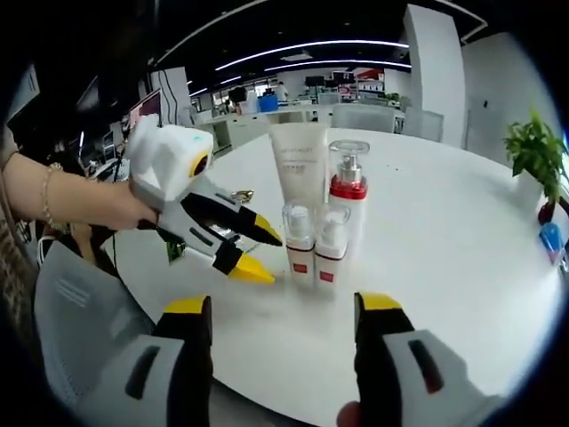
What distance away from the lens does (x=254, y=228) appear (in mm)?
218

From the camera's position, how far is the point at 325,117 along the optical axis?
2.093 meters

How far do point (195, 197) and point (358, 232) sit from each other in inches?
7.34

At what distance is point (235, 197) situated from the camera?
1.492ft

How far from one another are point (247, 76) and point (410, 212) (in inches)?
246.19

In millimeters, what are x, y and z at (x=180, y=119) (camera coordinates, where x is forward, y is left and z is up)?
(3299, 2261, 2057)

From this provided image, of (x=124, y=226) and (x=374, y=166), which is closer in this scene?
(x=124, y=226)

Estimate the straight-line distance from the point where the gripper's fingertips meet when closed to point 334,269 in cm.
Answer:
5.7

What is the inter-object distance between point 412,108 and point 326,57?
460.8cm

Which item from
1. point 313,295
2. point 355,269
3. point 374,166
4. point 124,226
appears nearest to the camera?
point 124,226

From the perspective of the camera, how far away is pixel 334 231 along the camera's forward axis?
0.498ft

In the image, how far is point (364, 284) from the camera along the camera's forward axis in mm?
217

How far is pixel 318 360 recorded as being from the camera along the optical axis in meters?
0.147

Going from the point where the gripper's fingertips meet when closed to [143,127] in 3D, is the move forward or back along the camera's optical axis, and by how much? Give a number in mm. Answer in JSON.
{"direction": "back", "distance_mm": 25}

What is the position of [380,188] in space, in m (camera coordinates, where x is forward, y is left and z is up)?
(0.400, -0.234, 0.059)

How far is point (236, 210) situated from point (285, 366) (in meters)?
0.185

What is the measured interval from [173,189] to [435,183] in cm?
57.7

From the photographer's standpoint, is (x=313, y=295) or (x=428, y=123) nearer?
(x=313, y=295)

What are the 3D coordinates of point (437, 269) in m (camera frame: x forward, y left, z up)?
(0.199, -0.233, -0.086)

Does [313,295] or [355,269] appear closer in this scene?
[313,295]

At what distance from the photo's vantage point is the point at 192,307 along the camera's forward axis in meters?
0.084

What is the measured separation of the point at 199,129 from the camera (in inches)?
125.80

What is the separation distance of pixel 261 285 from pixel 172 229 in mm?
143

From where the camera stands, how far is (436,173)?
16.97 inches

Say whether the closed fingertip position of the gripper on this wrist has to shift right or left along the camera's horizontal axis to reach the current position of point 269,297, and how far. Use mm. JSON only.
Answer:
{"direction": "left", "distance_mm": 28}

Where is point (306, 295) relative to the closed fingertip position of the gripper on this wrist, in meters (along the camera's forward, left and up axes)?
(0.091, -0.019, -0.049)

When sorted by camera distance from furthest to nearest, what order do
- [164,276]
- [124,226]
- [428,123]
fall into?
[428,123] > [164,276] > [124,226]
